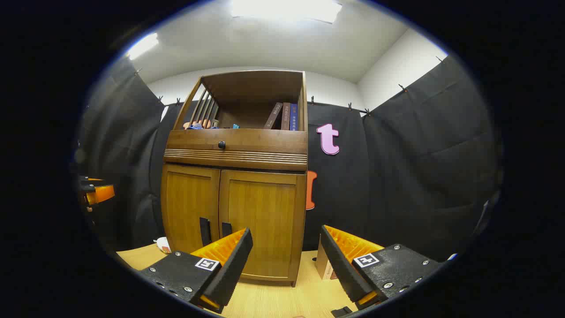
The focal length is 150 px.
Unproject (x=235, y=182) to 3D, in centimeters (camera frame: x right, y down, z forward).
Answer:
(-15.5, 7.3, 43.5)

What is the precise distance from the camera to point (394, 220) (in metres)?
0.69

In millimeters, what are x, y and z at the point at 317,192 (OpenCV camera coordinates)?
(252, 260, 1024)

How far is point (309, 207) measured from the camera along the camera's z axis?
0.99m

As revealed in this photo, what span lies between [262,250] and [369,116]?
1576mm

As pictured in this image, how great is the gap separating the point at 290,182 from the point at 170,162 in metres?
0.48

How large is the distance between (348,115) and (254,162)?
1.24 m

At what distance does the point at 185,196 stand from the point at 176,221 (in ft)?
0.45

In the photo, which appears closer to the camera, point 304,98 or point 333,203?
point 304,98

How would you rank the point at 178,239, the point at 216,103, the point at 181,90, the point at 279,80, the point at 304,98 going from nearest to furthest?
the point at 178,239, the point at 304,98, the point at 279,80, the point at 216,103, the point at 181,90

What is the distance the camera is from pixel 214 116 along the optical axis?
2.980 ft

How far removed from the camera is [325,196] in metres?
1.02

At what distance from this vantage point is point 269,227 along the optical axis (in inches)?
16.19

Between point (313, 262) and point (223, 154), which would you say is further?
point (313, 262)

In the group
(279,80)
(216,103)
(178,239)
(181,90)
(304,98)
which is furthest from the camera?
(181,90)

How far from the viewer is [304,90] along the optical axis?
59.1 cm

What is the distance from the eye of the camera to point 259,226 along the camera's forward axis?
0.41 m

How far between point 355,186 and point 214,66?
3.25 meters

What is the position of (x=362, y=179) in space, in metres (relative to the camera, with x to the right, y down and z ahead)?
(0.668, 0.165, 1.057)

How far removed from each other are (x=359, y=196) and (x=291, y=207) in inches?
33.64

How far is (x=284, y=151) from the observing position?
18.28 inches

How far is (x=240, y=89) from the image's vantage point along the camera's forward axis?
31.09 inches
